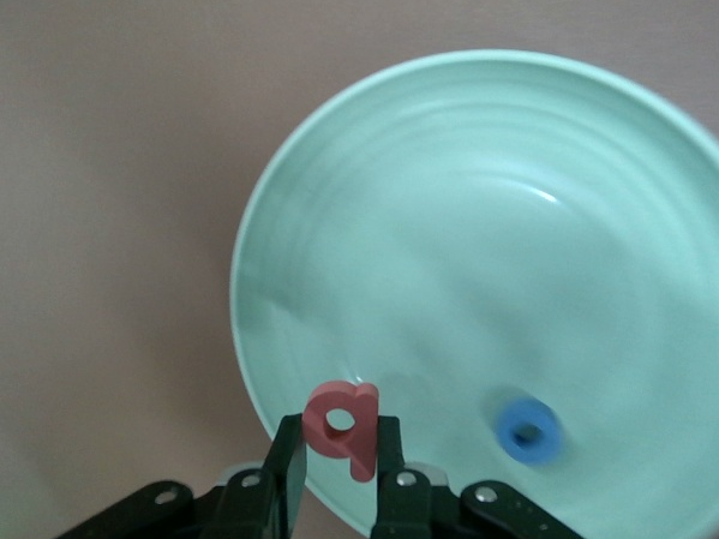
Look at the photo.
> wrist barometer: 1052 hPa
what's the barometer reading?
The wrist barometer reads 1052 hPa.
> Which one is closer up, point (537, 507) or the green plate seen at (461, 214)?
point (537, 507)
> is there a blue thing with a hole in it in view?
Yes, there's a blue round piece with a hole in it.
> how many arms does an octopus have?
eight arms
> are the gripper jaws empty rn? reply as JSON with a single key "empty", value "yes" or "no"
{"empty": "no"}
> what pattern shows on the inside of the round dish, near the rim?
faint concentric rings
